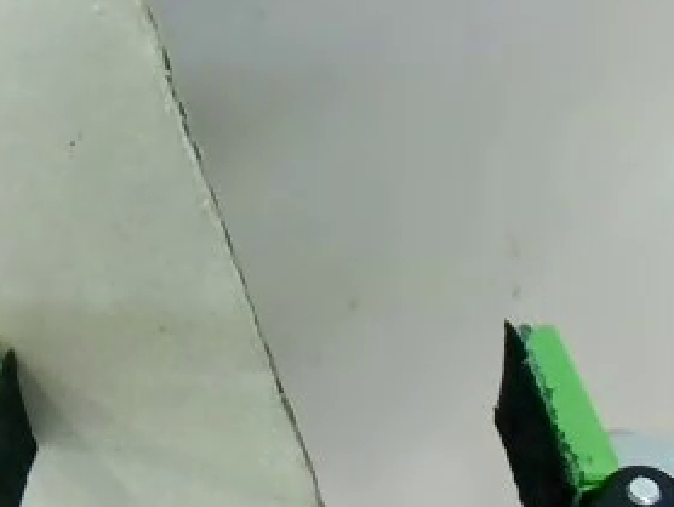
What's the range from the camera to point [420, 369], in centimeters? Approximately 37.4 cm.
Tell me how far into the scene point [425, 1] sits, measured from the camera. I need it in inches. 12.5 in from the camera.
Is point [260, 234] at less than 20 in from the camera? yes
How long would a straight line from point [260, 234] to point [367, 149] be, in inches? About 2.0 in.
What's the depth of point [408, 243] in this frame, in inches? Looks like 13.8 in.
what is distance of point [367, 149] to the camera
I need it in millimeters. I'd estimate 328 mm.
